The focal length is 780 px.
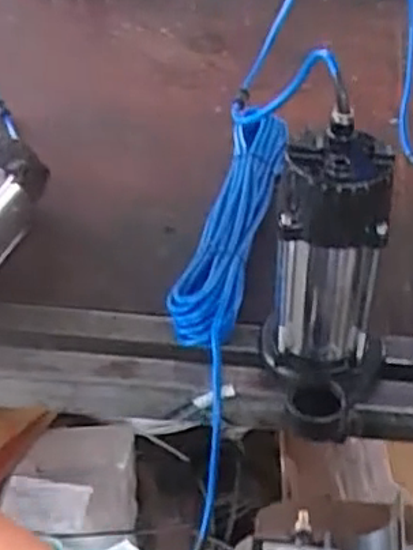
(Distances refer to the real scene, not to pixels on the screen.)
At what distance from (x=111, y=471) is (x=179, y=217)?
655 mm

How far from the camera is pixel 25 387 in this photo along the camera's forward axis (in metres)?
0.768

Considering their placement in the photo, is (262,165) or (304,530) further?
(262,165)

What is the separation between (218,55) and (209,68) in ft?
0.078

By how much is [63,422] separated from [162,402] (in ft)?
2.441

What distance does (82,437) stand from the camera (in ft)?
4.736

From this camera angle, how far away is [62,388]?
0.763m

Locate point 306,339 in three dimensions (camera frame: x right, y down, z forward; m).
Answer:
(0.091, 0.060, 0.708)

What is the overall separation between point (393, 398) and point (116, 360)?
0.271 metres

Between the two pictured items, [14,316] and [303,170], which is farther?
[14,316]

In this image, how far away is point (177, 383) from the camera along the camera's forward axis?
0.739 metres

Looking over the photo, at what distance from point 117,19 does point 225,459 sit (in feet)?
2.534

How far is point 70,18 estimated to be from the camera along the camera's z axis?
1252 mm

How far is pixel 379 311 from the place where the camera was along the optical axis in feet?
2.589

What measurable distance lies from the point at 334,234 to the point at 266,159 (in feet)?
1.041

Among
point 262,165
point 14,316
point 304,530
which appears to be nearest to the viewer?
point 304,530

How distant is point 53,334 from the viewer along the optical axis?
31.79 inches

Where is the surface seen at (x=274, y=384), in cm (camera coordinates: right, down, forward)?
(6.5, 10.6, 73.9)

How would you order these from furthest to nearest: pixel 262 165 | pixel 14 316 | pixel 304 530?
pixel 262 165
pixel 14 316
pixel 304 530

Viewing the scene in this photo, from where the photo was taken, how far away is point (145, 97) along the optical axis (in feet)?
3.898

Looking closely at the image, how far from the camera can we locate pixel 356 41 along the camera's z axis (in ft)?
3.698

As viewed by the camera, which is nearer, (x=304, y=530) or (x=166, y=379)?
(x=304, y=530)

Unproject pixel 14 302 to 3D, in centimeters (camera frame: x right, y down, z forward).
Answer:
(-19.5, 3.2, 83.8)
